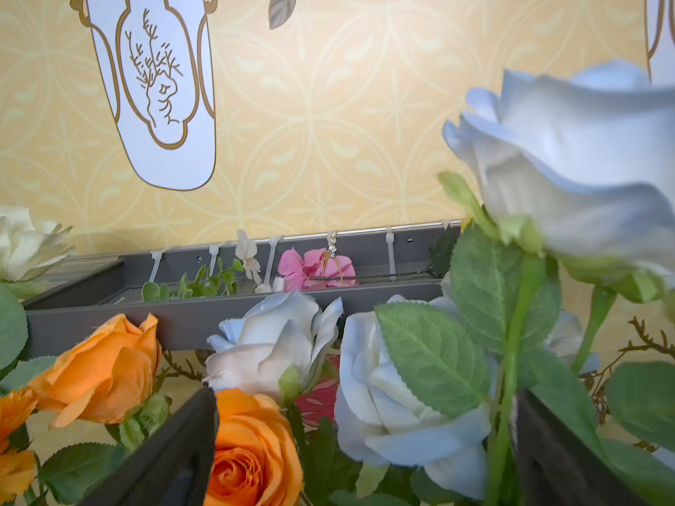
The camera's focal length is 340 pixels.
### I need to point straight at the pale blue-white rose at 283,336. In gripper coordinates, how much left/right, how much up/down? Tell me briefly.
Move 3.9 centimetres left and 4.5 centimetres down.

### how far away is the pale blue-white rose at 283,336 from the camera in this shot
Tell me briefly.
17.6 centimetres or so.

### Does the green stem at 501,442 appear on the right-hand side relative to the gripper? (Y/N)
Y

